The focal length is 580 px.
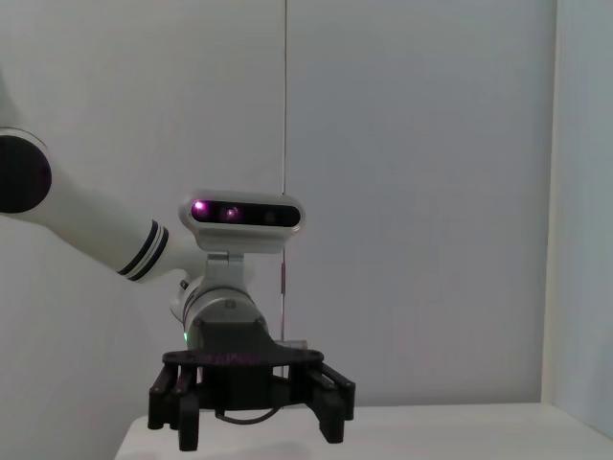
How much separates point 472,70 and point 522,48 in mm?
77

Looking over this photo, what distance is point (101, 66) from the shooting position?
719 millimetres

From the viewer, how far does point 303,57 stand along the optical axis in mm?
756

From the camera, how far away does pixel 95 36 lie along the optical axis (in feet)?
2.347

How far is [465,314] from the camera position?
2.703ft

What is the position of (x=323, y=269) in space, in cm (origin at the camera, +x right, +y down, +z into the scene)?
(1.4, 5.2, 78.3)

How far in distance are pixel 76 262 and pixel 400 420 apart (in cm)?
45.9

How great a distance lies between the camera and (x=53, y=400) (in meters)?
0.733

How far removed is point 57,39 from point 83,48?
0.031 meters

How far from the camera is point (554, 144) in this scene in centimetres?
81.6

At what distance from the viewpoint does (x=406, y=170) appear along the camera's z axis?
793mm

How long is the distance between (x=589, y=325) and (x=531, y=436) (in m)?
0.161

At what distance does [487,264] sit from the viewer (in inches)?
32.38

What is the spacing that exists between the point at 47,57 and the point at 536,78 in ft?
2.097

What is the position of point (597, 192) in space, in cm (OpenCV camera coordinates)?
(35.7, -4.9, 73.5)

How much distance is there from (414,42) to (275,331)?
42.8cm

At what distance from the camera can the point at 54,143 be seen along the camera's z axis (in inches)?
28.14

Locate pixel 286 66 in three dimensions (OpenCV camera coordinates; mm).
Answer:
(-34, -214, 753)
